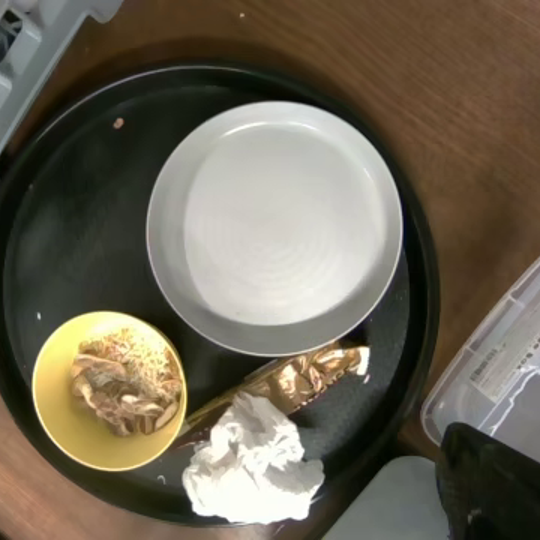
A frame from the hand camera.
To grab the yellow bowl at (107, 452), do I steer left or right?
My answer: left.
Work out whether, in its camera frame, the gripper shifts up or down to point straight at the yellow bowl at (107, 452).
Move down in the image.
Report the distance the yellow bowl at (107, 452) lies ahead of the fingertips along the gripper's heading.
About 21.4 cm, forward only.
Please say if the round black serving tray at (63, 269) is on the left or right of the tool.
Hmm, left.
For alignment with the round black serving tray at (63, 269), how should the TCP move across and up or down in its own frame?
Move 11.8 cm to the left and 10.0 cm down.
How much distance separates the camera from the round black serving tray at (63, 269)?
41.0 cm.
